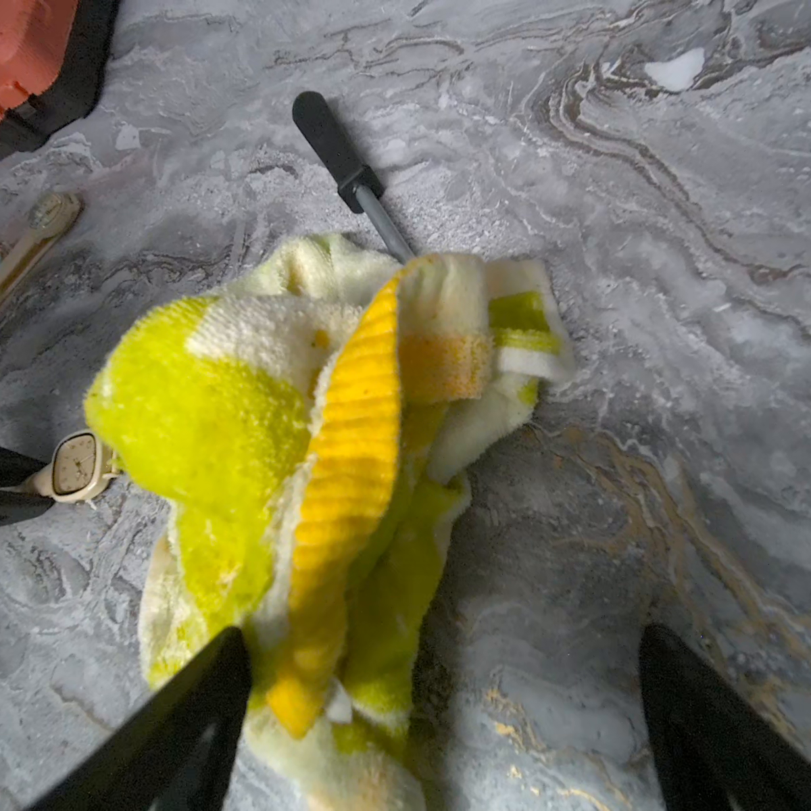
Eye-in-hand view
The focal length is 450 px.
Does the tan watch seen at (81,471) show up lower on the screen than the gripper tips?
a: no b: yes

a

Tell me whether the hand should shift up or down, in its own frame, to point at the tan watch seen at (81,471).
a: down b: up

a

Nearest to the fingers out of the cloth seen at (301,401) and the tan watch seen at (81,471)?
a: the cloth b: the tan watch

a

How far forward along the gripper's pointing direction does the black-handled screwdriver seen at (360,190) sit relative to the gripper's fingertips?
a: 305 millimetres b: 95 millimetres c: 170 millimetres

c

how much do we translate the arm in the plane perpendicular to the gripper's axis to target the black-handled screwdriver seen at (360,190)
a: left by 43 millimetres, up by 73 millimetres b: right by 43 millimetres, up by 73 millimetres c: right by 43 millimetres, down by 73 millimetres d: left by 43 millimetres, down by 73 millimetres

a

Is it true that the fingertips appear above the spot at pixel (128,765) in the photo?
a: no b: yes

b

